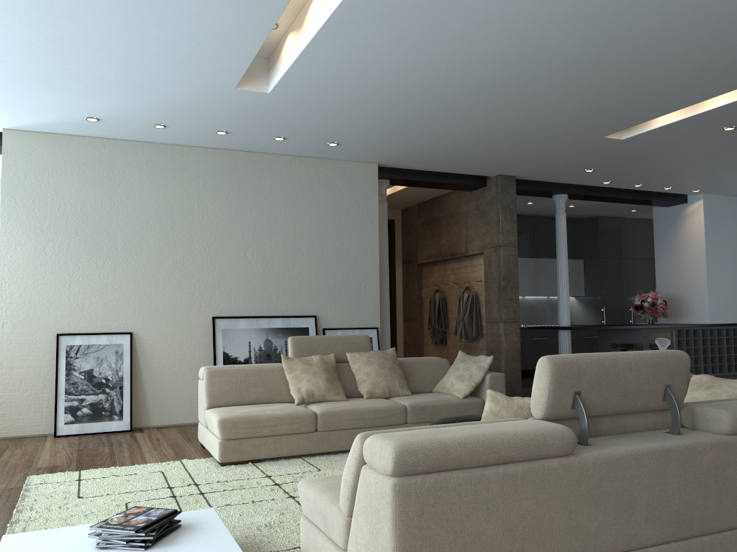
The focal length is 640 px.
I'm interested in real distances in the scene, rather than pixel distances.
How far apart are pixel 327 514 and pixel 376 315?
17.0 feet

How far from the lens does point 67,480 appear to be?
172 inches

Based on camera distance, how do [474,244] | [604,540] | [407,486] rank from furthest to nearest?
[474,244]
[604,540]
[407,486]

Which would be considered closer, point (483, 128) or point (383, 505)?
point (383, 505)

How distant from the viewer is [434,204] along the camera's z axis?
1014cm

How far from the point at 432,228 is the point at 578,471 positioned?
7999mm

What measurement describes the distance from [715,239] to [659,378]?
8.60m

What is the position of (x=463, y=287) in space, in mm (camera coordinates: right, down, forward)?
(1413, 177, 9527)

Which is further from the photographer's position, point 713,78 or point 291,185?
point 291,185

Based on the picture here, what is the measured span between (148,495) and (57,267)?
328 centimetres

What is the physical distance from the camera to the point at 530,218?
1204cm

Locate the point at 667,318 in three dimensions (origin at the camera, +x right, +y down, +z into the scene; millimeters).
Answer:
(5006, 717, 10684)

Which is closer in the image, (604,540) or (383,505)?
(383,505)

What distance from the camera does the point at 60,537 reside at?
272 cm

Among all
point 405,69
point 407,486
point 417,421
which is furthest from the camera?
point 417,421

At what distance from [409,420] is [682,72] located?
3532 millimetres

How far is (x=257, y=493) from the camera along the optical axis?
3980 millimetres

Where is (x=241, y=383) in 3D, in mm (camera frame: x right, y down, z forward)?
(-1068, 905, 5367)

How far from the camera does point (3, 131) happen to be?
20.4 feet

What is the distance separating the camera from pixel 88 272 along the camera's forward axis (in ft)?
21.2

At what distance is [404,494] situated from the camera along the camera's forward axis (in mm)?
2040

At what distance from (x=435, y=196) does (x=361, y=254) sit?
2825mm

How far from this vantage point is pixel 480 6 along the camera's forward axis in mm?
3895
